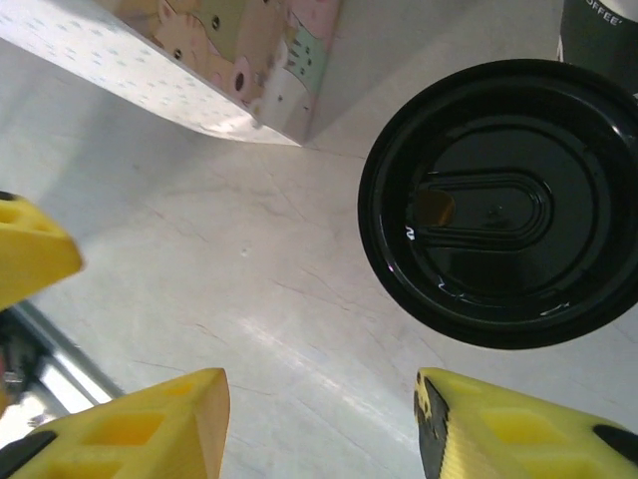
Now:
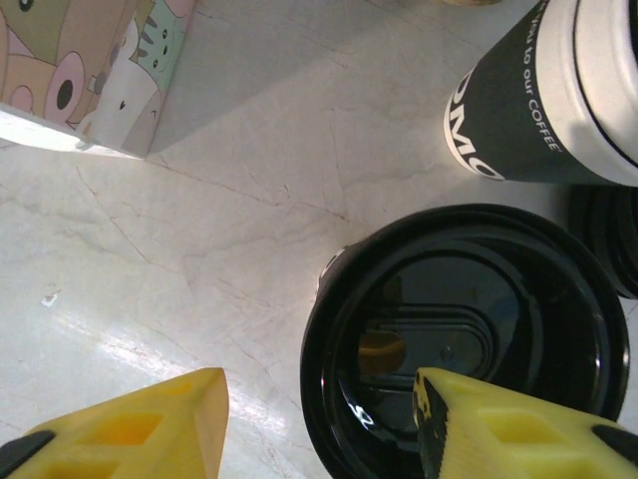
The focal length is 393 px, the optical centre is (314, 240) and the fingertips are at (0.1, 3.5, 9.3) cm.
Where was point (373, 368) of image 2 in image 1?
[426, 222]
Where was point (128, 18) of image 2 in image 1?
[276, 36]
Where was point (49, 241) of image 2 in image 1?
[245, 211]
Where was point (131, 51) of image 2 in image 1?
[283, 61]
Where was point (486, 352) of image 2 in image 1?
[538, 209]
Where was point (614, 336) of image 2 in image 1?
out of view
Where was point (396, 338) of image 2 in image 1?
[447, 198]
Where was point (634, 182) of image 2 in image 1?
out of view
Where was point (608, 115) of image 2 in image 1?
out of view
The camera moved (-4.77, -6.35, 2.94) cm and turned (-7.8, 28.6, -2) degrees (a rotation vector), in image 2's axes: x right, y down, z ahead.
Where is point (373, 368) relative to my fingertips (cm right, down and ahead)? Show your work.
Match in image 1: (426, 222)
Lens distortion: small
Without the rotation = (426, 222) rotated by (7.8, -28.6, 2) degrees = (227, 168)
Shift in y = 168 - 368 = -200 px
Pixels from centre = 168 - 240 = -72 px
Depth = (focal length × move down - pixels from centre × move ahead) / shift = (393 × (-6.35) - (-72) × 2.94) / (-200) = (-2495.55 - (-211.68)) / (-200) = -2283.87 / (-200) = 11.4 cm
Right of the camera = (x - centre x) × depth / focal length = (373 - 314) × 11.4 / 393 = 1.7 cm
Down from the camera = (y - centre y) × depth / focal length = (368 - 240) × 11.4 / 393 = 3.7 cm
From the fingertips = (right, down, depth) - fingertips = (1.7, 3.7, 11.4) - (0.1, 3.5, 9.3) = (1.6, 0.2, 2.1) cm
Between the fingers? no
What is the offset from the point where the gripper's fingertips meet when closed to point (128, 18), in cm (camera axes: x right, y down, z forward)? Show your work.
Match in image 1: (276, 36)
Lens distortion: small
Without the rotation = (276, 36) rotated by (7.8, -28.6, 2) degrees = (42, -98)
Shift in y = -98 - 18 = -116 px
Pixels from centre = -98 - 240 = -338 px
Depth = (focal length × move down - pixels from centre × move ahead) / shift = (393 × (-6.35) - (-338) × 2.94) / (-116) = (-2495.55 - (-993.72)) / (-116) = -1501.83 / (-116) = 12.9 cm
Right of the camera = (x - centre x) × depth / focal length = (128 - 314) × 12.9 / 393 = -6.1 cm
Down from the camera = (y - centre y) × depth / focal length = (18 - 240) × 12.9 / 393 = -7.3 cm
From the fingertips = (right, down, depth) - fingertips = (-6.1, -7.3, 12.9) - (0.1, 3.5, 9.3) = (-6.2, -10.8, 3.6) cm
Between the fingers? no
